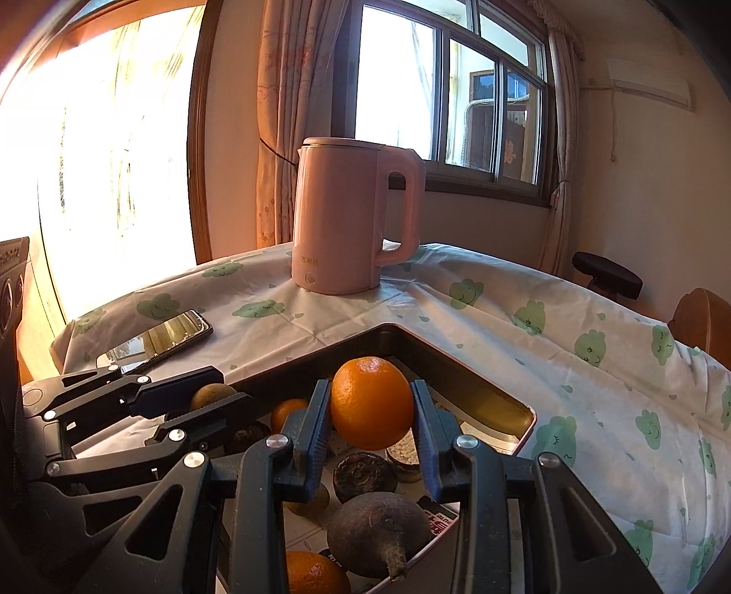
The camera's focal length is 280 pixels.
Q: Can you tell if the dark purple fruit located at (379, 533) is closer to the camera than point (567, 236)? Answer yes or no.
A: yes
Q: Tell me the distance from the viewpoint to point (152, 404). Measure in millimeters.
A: 106 mm
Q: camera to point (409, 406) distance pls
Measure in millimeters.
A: 102 mm
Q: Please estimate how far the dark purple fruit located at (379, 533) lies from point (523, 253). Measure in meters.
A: 2.166 m
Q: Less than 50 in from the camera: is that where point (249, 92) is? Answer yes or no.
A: yes
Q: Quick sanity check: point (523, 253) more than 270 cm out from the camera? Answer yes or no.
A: no
